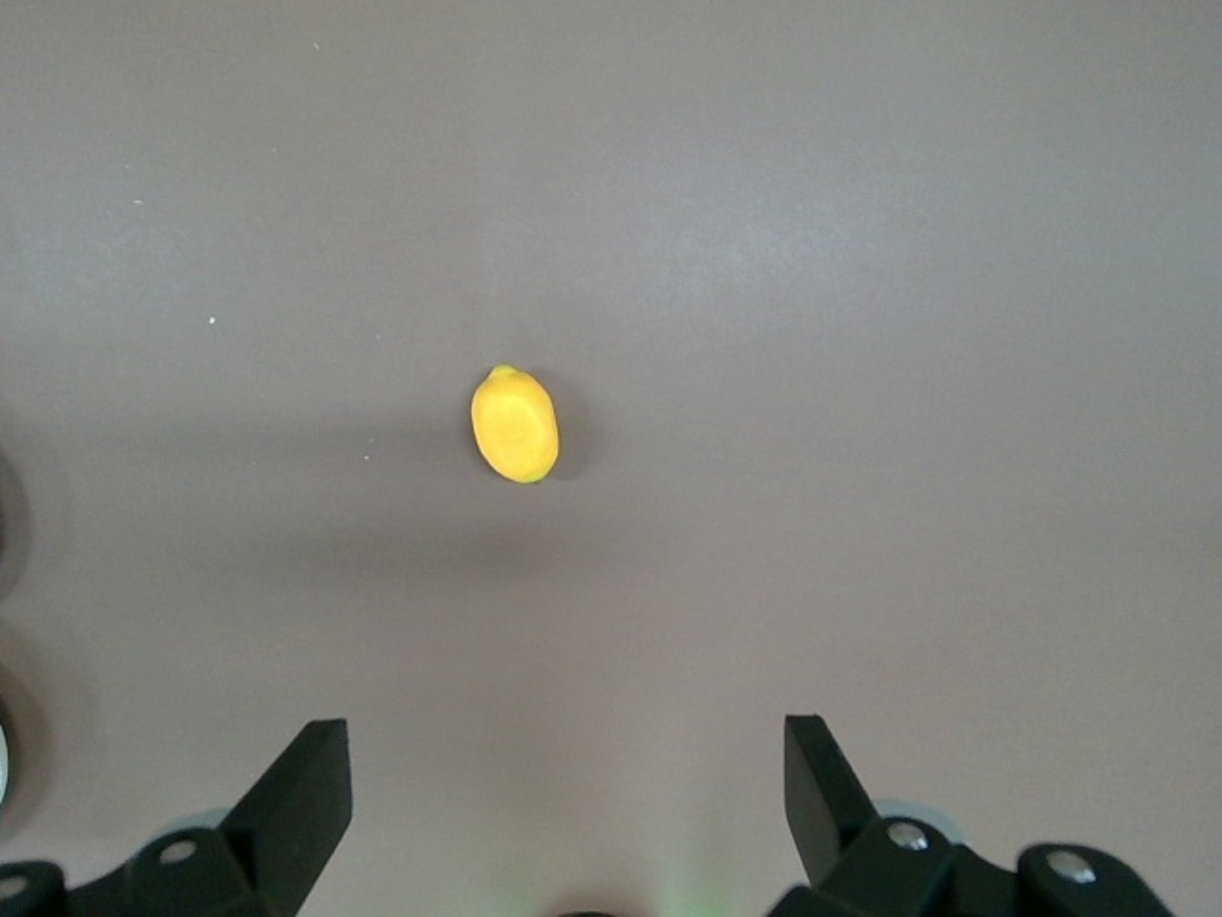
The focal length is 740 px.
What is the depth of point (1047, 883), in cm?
9.2
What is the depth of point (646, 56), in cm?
54.0
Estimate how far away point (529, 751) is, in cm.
65.2
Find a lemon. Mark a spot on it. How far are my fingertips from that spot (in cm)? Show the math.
Where the fingertips would meet: pixel (567, 730), depth ≈ 16.4 cm
Lemon: pixel (514, 425), depth ≈ 54.4 cm
Ahead = object depth − fingertip depth = 54.4 − 16.4 = 38.0 cm
Right of the fingertips ≈ -6.4 cm
Down from the fingertips ≈ -8.6 cm
Total distance = √(ahead² + right² + down²) = √(38.0² + (-6.4)² + (-8.6)²) = 39.5 cm
